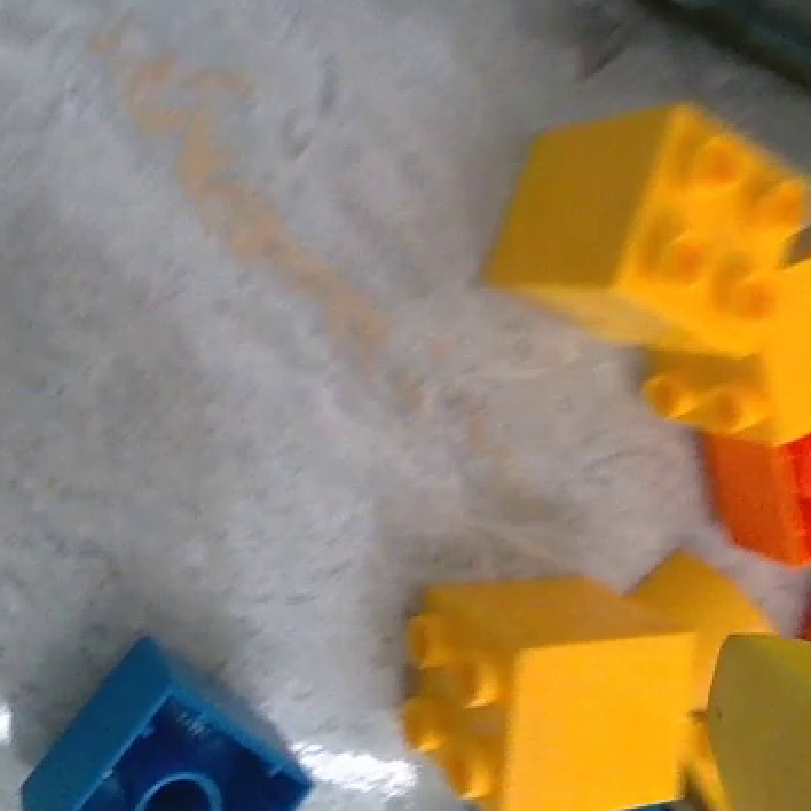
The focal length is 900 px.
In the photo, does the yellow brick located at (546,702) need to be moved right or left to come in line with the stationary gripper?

Left

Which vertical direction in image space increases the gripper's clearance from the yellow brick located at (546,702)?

Up

